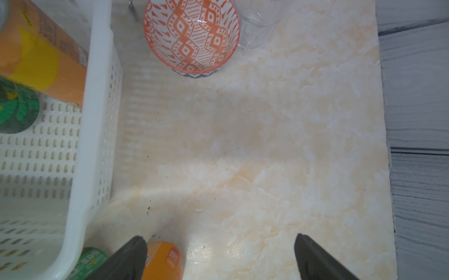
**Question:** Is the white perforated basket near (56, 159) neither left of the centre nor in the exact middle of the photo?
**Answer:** No.

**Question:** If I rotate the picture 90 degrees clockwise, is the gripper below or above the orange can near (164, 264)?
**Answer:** Below.

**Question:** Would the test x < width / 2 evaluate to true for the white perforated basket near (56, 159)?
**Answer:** Yes.

